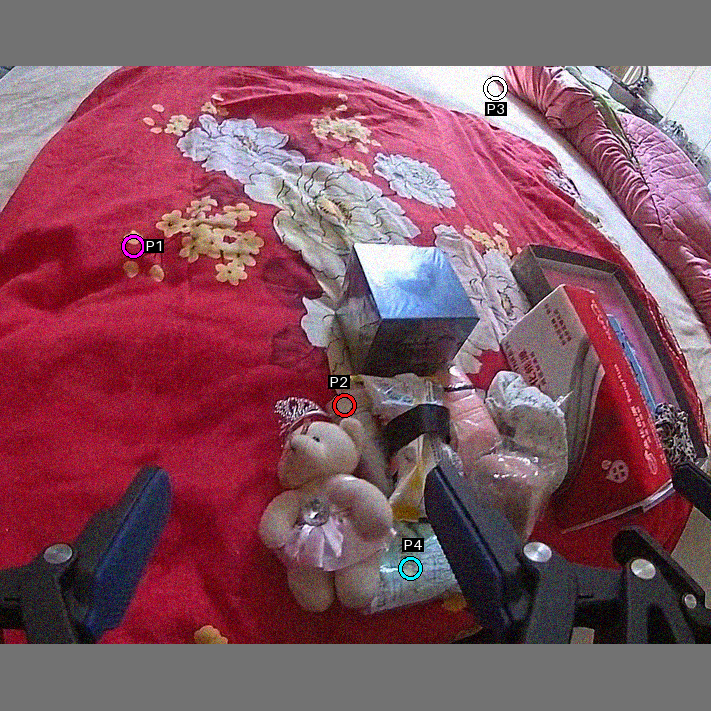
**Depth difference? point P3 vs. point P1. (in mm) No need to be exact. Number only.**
683

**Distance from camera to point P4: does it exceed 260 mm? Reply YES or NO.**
NO

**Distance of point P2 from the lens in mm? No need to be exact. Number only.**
257

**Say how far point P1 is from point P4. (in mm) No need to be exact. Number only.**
297

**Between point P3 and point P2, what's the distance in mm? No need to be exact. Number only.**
1164

